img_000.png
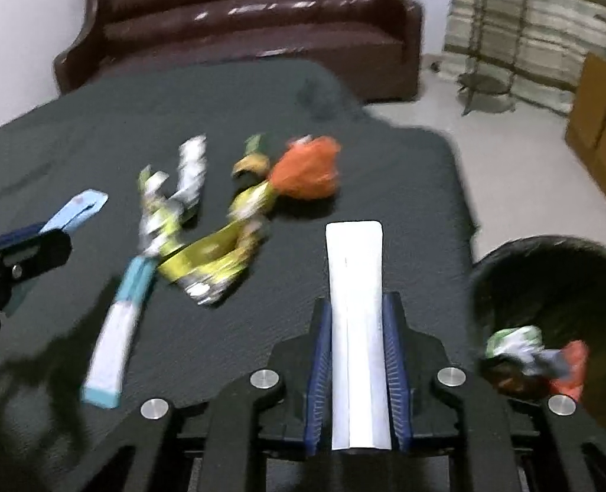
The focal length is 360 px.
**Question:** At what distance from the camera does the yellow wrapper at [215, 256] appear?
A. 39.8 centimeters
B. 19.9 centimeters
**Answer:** B. 19.9 centimeters

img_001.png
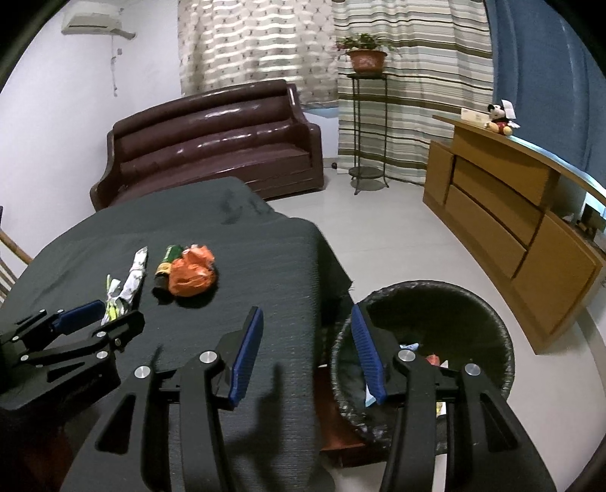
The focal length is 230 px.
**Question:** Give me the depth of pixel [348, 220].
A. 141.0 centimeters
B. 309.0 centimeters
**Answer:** A. 141.0 centimeters

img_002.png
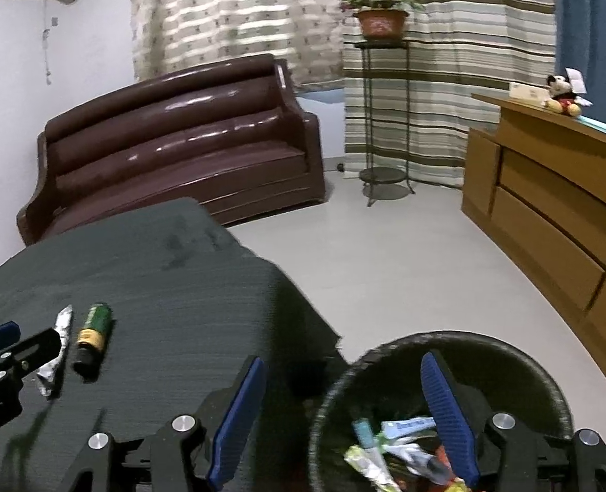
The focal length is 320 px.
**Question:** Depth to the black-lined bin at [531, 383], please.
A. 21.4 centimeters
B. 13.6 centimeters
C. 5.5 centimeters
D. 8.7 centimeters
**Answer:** A. 21.4 centimeters

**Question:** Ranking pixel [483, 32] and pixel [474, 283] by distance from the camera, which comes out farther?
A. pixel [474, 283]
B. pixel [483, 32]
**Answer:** B. pixel [483, 32]

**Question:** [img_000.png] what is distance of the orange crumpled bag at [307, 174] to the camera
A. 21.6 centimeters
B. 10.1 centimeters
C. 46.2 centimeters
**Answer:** A. 21.6 centimeters

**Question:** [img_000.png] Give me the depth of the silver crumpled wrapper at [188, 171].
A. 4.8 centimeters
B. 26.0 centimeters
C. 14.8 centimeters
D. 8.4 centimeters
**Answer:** B. 26.0 centimeters

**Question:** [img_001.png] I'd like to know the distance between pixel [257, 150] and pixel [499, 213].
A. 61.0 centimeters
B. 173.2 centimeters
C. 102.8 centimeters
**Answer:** B. 173.2 centimeters

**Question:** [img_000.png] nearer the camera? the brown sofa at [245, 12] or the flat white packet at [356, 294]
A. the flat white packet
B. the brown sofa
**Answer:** A. the flat white packet

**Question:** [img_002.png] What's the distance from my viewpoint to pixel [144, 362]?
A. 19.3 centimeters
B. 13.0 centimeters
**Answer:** A. 19.3 centimeters

